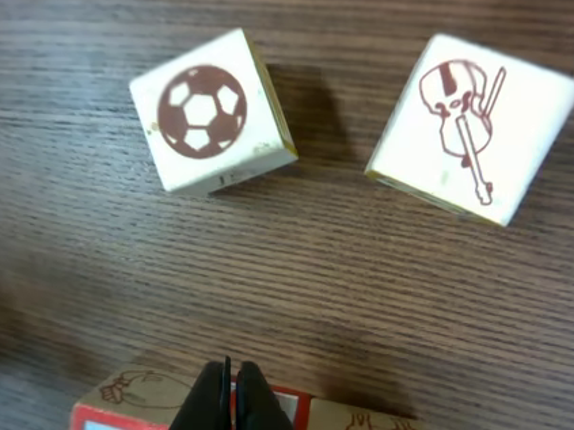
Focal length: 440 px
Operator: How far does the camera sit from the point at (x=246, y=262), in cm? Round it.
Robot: 13 centimetres, roughly.
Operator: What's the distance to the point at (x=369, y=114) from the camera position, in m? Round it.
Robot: That's 0.12 metres.
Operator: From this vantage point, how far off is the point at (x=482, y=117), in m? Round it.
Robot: Estimated at 0.09 metres.
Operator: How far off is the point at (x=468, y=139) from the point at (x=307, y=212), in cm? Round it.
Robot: The distance is about 5 centimetres.
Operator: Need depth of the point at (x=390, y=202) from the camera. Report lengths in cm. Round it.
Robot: 12 centimetres or so.
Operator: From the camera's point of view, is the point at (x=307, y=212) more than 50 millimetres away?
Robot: Yes
